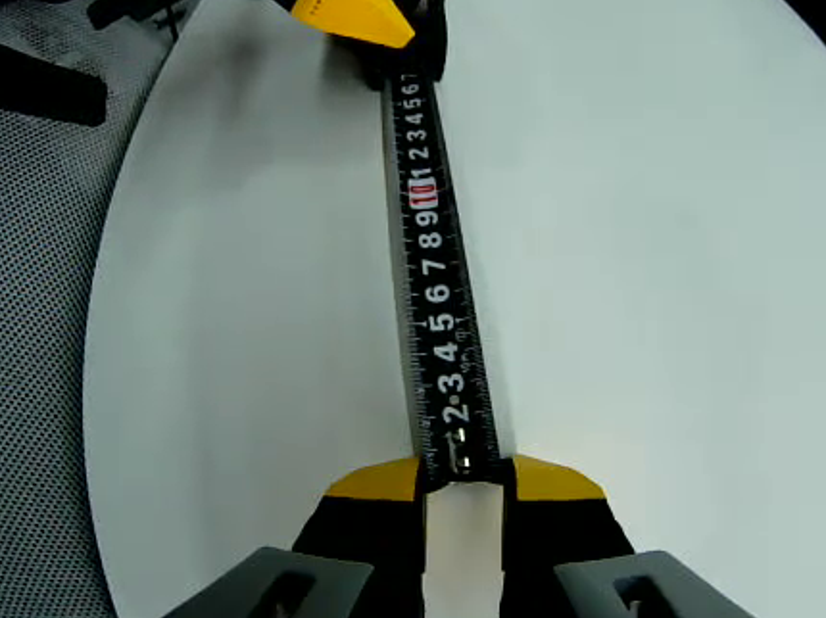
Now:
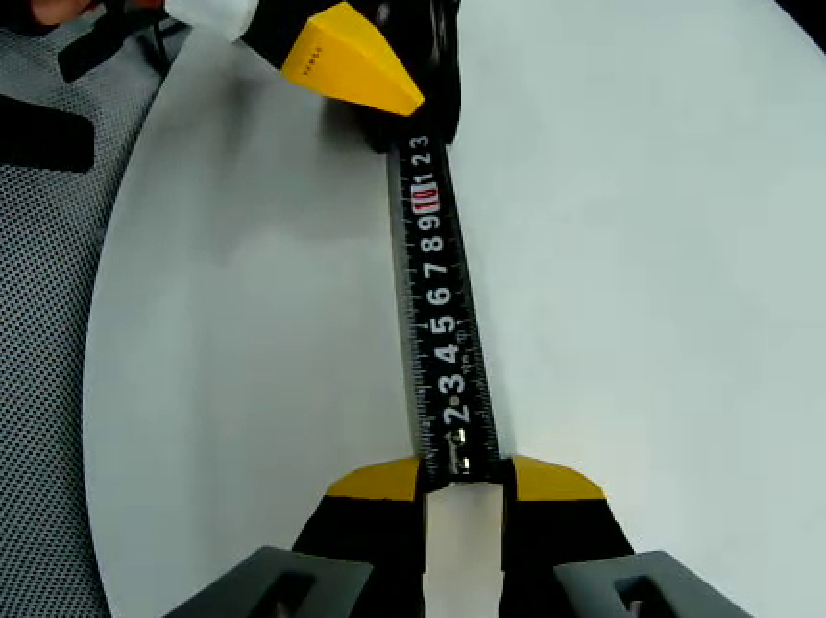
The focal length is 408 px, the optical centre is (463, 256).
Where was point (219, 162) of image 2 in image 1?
[227, 112]
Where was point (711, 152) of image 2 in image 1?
[688, 99]
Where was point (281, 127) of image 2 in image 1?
[285, 80]
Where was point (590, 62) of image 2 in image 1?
[573, 21]
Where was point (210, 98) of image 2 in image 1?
[217, 60]
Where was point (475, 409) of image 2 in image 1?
moved
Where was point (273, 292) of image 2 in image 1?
[275, 219]
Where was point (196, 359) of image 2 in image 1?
[198, 286]
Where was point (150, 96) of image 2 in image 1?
[160, 62]
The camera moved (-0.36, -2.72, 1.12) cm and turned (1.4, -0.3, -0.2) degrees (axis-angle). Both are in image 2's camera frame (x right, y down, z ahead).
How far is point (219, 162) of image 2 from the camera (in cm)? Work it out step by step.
Match in image 1: (227, 112)
Lens distortion: too large to triangulate
Depth by eye ~ 18.5 cm
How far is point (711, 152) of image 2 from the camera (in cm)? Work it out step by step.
Match in image 1: (688, 99)
Lens distortion: too large to triangulate
Depth by eye ~ 17.6 cm
